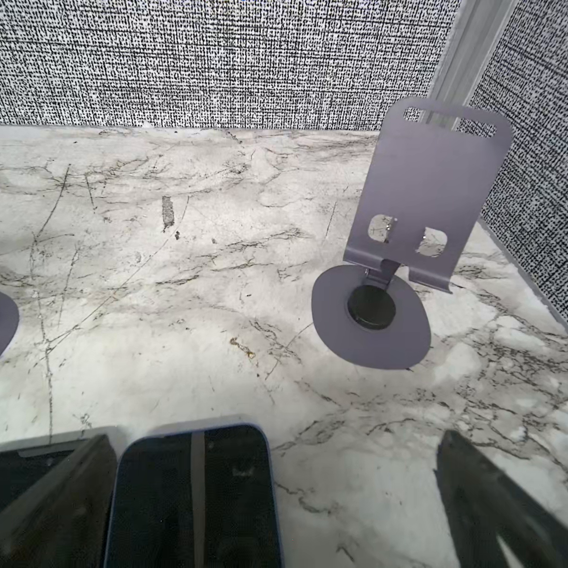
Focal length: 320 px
wrist frame vert delta from the gripper axis to the black phone at 193,493: 60 mm down
sideways move to the black phone at 193,493: 33 mm to the left
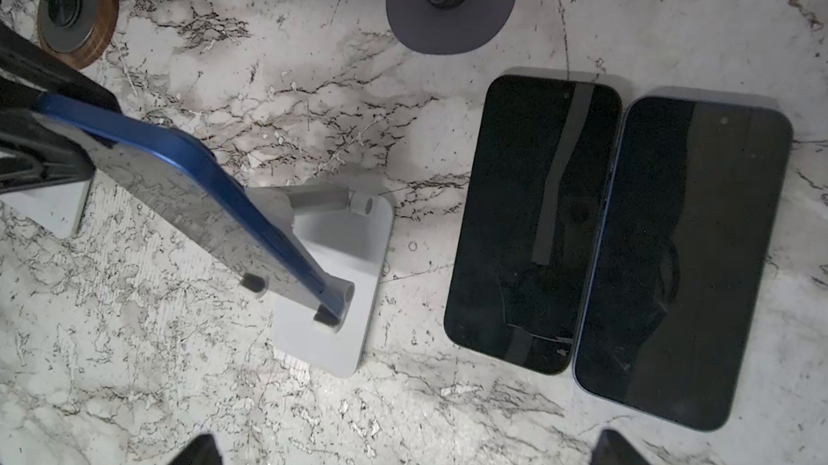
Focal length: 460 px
sideways move to the white stand at 343,237: 32 mm to the left
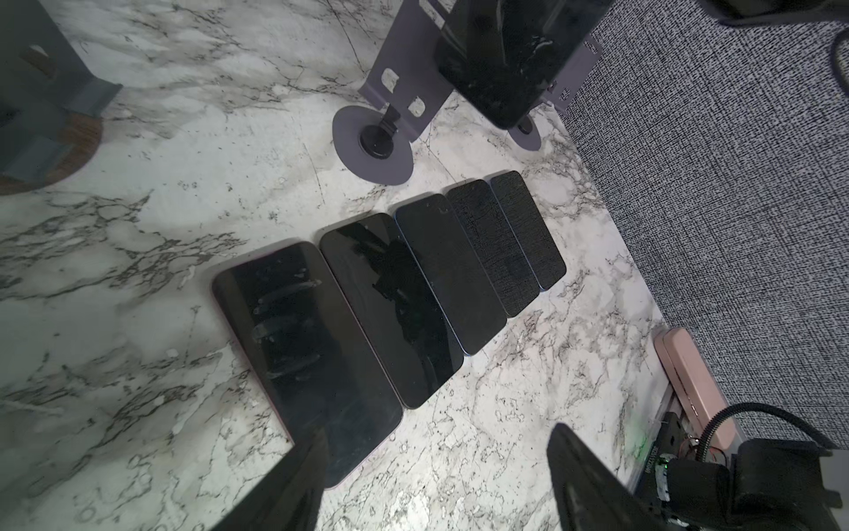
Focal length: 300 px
sideways move to the black phone at 473,200: 46 mm to the right
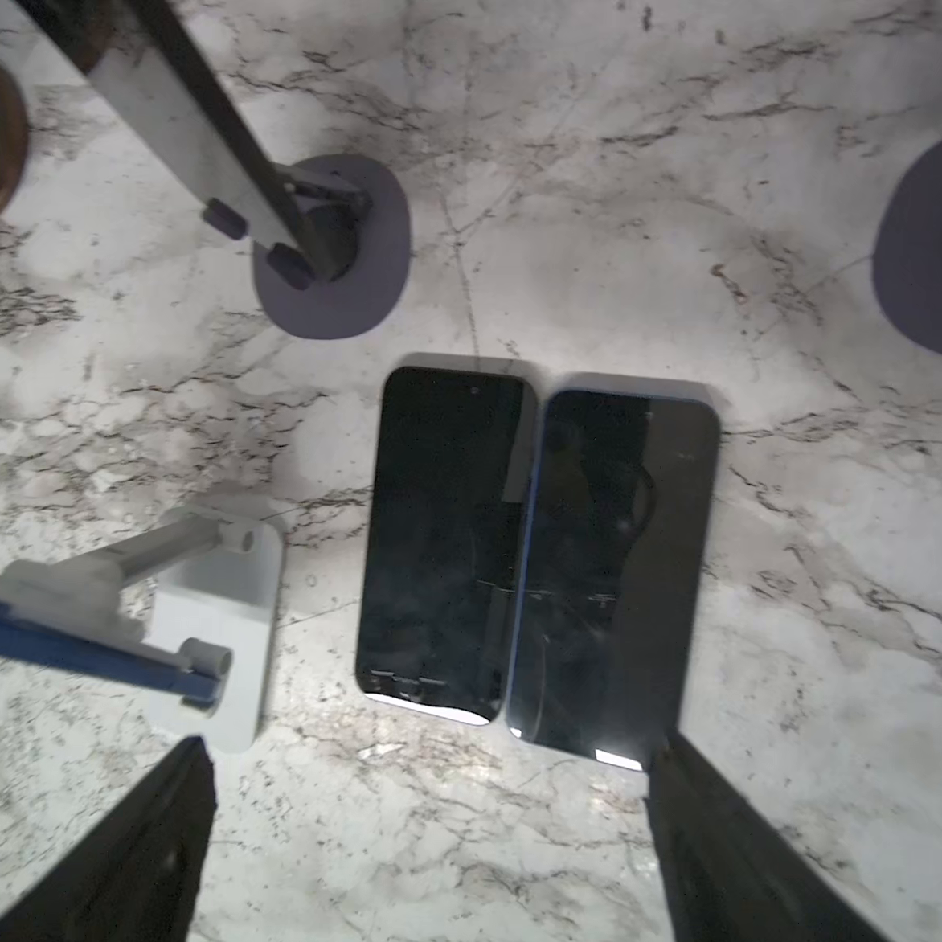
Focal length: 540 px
sideways move to the phone at 457,419: 18 mm to the right
